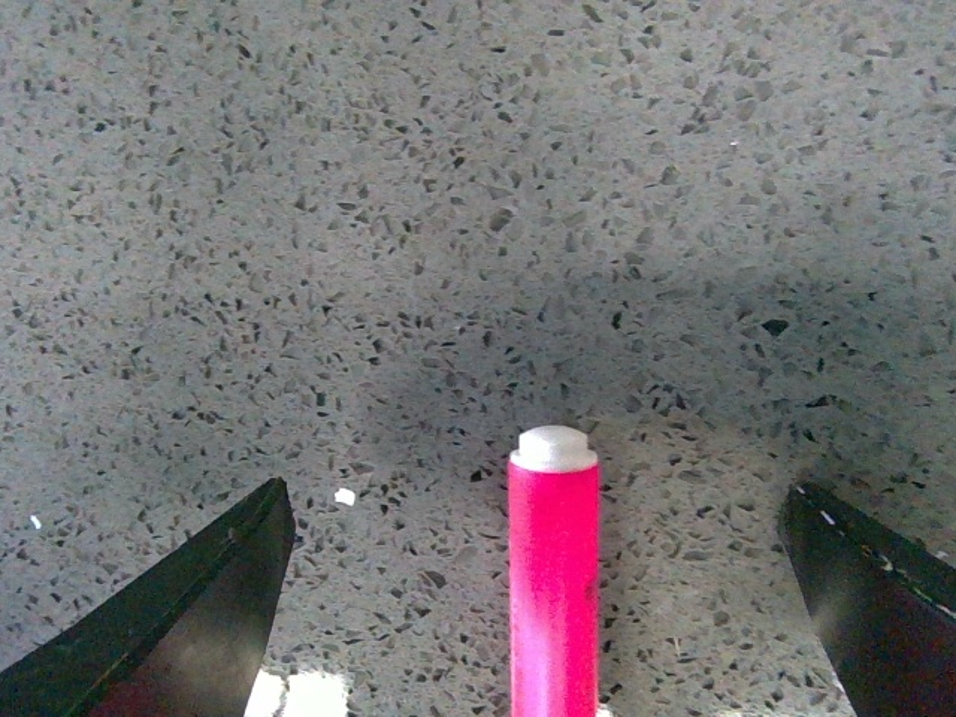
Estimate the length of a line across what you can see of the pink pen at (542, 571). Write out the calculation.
Physical size ≈ 1.4 cm
Edge pixels: (510, 571), (598, 571)
Apparent size = 598 - 510 = 88 px
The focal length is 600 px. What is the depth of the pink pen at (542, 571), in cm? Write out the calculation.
Distance = focal length * physical size / apparent size = 600 * 1.4 / 88 = 9.5 cm
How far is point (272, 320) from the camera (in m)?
0.12
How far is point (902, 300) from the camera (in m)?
0.09
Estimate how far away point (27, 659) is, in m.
0.06
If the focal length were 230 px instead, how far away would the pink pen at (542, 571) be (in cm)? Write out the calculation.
Distance = focal length * physical size / apparent size = 230 * 1.4 / 88 = 3.7 cm
